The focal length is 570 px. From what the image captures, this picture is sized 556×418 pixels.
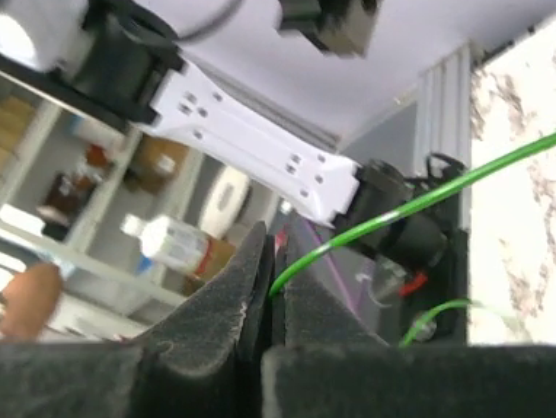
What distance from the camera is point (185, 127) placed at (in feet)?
1.519

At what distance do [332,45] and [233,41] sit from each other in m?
0.741

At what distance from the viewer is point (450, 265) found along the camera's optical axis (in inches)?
22.70

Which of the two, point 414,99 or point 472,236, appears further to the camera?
point 414,99

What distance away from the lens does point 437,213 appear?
61.8 centimetres

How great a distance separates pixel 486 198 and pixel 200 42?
0.474m

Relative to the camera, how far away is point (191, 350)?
0.251ft

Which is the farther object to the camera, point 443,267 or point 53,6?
point 443,267

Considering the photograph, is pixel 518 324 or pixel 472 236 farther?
pixel 472 236

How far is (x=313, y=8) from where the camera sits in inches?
4.05

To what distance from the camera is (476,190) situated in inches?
23.58

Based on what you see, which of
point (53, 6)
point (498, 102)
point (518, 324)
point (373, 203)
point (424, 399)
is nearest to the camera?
point (424, 399)

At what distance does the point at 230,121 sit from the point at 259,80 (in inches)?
16.41

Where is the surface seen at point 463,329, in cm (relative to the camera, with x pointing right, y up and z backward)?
(17.4, -11.3, -53.5)

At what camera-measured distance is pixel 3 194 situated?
208.4 centimetres

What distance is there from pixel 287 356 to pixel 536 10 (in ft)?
2.441

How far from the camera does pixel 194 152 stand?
268.9 cm

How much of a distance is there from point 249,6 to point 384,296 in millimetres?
416

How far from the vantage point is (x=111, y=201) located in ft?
8.050

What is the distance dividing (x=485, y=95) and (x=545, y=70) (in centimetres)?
8.4

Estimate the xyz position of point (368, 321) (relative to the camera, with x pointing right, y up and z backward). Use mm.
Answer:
(105, -128, -662)

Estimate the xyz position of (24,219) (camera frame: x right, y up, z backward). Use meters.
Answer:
(-1.014, -0.038, -2.331)

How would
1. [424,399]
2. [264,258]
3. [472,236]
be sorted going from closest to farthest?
[424,399]
[264,258]
[472,236]
